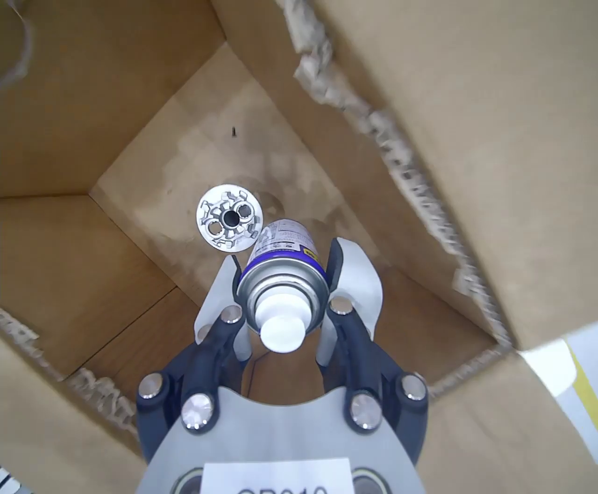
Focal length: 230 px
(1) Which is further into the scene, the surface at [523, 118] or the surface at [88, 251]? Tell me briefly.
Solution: The surface at [88, 251] is further away.
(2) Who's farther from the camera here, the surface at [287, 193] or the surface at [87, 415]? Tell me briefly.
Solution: The surface at [287, 193] sits farther back.
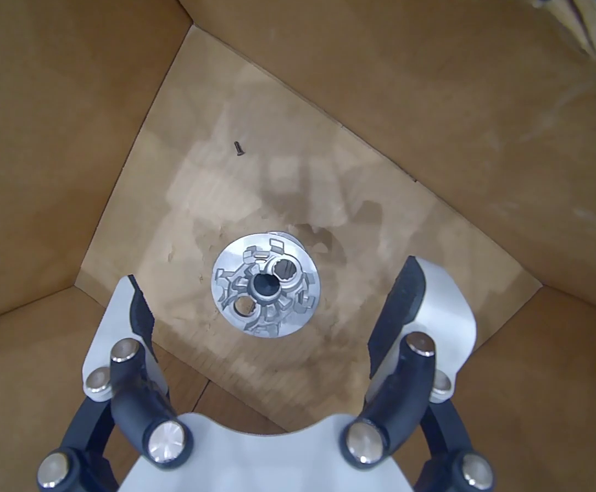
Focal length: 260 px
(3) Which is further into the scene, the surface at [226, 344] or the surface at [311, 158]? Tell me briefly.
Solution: The surface at [226, 344] is further away.
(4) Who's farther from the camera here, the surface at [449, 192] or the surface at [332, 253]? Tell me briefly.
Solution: The surface at [332, 253] sits farther back.
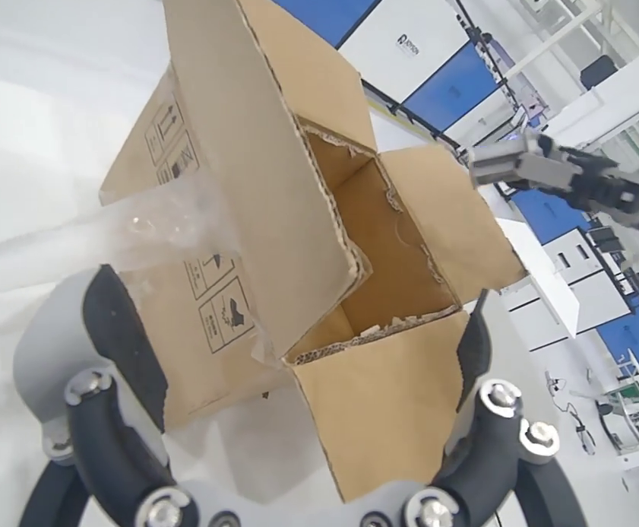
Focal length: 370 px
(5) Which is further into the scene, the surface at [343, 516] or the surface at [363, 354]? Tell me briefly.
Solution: The surface at [363, 354] is further away.
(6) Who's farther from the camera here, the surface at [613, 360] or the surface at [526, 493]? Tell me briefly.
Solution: The surface at [613, 360] sits farther back.
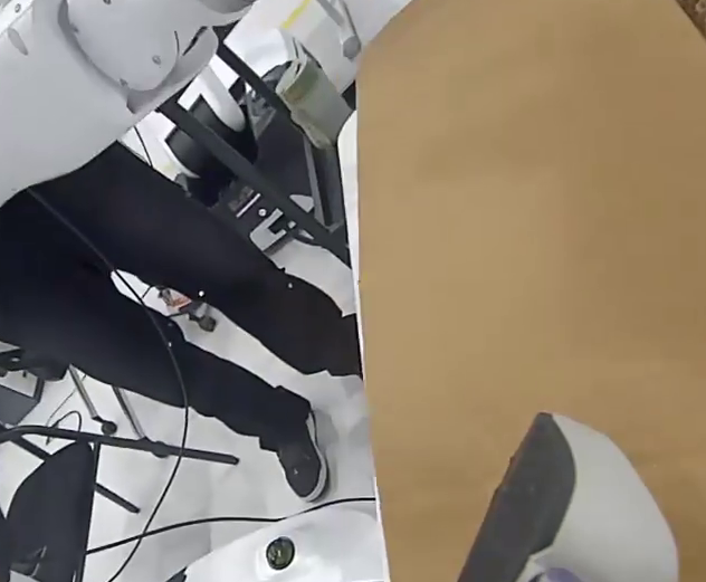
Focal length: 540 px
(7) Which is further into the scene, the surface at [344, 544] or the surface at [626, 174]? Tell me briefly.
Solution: The surface at [344, 544] is further away.
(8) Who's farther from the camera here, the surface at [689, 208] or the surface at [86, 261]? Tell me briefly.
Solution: The surface at [86, 261] sits farther back.
